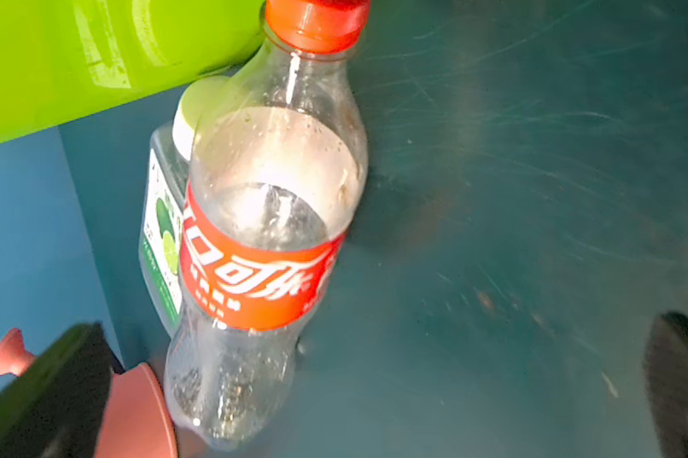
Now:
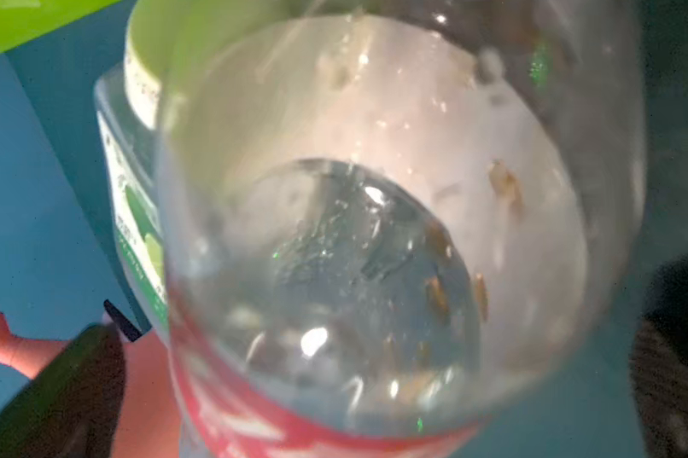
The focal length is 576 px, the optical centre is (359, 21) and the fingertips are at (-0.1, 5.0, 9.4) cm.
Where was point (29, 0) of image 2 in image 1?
[122, 84]
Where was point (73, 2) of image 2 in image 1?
[147, 87]
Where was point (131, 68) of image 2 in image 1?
[179, 124]
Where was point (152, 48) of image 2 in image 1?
[192, 114]
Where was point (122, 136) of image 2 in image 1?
[165, 163]
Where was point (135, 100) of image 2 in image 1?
[178, 141]
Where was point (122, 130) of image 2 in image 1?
[166, 160]
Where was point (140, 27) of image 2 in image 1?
[186, 103]
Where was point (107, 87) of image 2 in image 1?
[160, 134]
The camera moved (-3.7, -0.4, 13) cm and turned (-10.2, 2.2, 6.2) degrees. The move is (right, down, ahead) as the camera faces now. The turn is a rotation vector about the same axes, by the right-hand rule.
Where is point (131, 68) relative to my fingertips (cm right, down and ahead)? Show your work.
In image 1: (179, 124)
Lens distortion: small
With the camera's turn undone = (179, 124) rotated by (10.2, -2.2, -6.2) degrees = (165, 41)
Disparity in x = 165 - 131 = 34 px
Pixels from centre = 165 - 359 = -194 px
Depth = (focal length * move right - pixels from centre * move ahead) / disparity = (576 * (-3.7) - (-194) * 13) / 34 = (-2131.2 - (-2522)) / 34 = 390.8 / 34 = 11.5 cm
Right of the camera = (x - centre x) * depth / focal length = (131 - 359) * 11.5 / 576 = -4.6 cm
Down from the camera = (y - centre y) * depth / focal length = (68 - 21) * 11.5 / 576 = 0.9 cm
From the fingertips = (right, down, depth) - fingertips = (-4.6, 0.9, 11.5) - (-0.1, 5.0, 9.4) = (-4.5, -4.1, 2.1) cm
Is that point where the fingertips would close? no
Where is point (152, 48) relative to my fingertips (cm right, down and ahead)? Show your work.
In image 1: (192, 114)
Lens distortion: small, but non-square pixels can throw off triangulation
Depth: about 11.7 cm
Right of the camera = (x - centre x) * depth / focal length = (152 - 359) * 11.7 / 576 = -4.2 cm
Down from the camera = (y - centre y) * depth / focal length = (48 - 21) * 11.7 / 576 = 0.5 cm
From the fingertips = (right, down, depth) - fingertips = (-4.2, 0.5, 11.7) - (-0.1, 5.0, 9.4) = (-4.1, -4.5, 2.3) cm
Is that point where the fingertips would close? no
